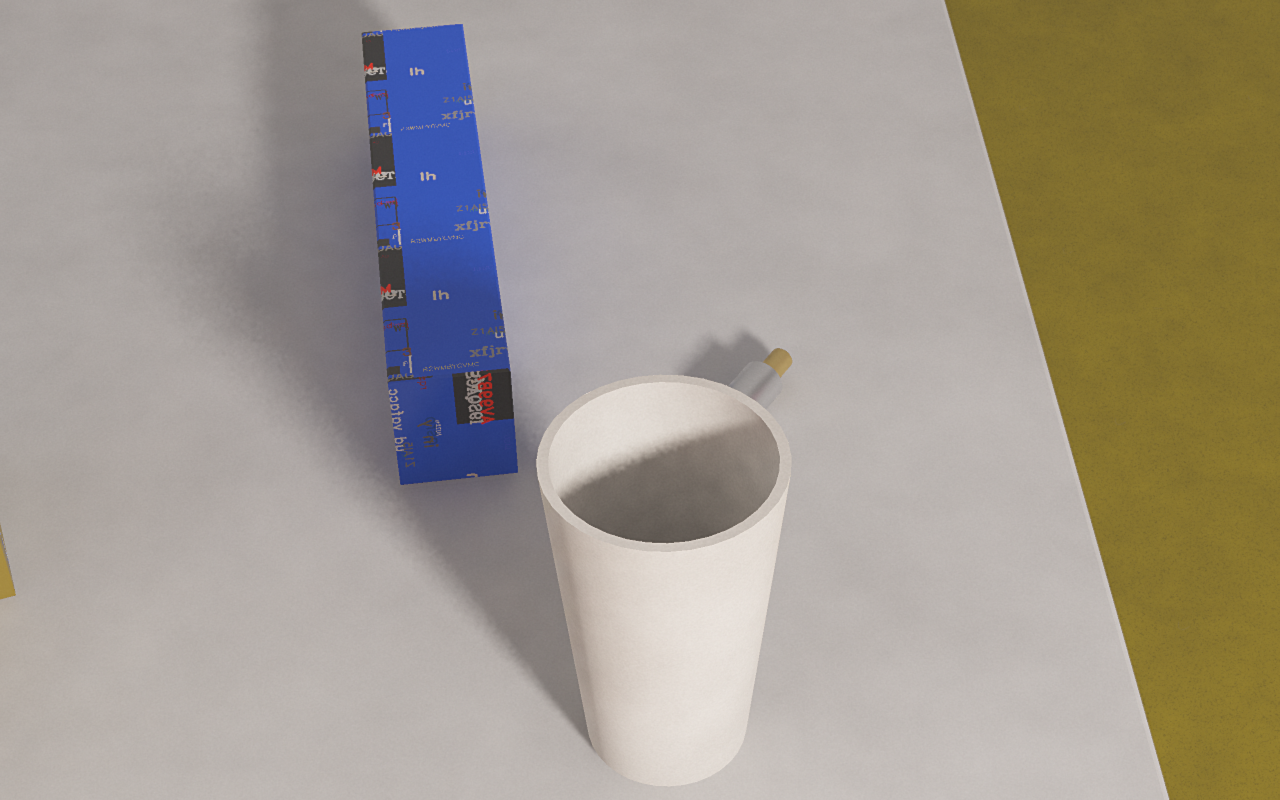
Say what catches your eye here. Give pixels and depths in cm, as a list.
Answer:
- box (436, 260): 73.2 cm

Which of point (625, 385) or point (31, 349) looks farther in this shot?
point (31, 349)

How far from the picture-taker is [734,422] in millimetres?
594

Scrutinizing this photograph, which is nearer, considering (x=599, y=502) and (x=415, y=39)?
(x=599, y=502)

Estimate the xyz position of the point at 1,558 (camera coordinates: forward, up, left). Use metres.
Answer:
(0.673, -0.048, 0.195)

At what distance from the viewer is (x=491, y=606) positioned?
0.679 metres

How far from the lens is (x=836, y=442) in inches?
28.76

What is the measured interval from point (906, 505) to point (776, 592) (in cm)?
5.7

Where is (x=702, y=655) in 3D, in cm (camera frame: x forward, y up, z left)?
(58.3, -6.8, -1.7)

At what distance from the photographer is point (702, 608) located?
0.568m

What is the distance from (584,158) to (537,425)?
0.496 feet

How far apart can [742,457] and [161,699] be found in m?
0.193

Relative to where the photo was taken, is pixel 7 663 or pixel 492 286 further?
pixel 492 286

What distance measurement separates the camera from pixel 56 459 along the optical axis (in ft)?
2.397

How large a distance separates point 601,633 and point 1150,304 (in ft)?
5.173

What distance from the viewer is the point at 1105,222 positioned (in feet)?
7.107

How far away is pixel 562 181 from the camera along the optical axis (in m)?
0.839

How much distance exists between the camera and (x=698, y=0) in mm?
932
